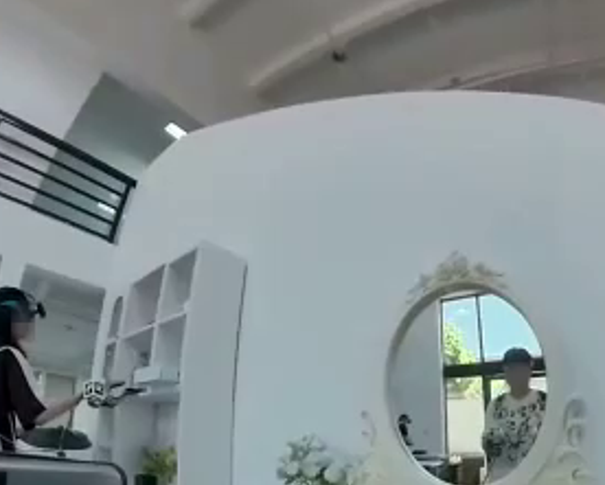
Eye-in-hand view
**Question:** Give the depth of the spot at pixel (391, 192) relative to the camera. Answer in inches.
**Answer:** 38.0 inches

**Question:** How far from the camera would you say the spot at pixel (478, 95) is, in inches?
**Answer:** 39.4 inches

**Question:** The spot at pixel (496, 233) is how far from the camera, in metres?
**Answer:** 0.715 metres

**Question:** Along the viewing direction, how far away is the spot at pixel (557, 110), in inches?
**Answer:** 32.0 inches

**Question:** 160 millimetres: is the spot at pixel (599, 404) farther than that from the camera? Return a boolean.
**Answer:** true

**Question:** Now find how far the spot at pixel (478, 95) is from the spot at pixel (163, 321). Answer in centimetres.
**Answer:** 127.5 centimetres

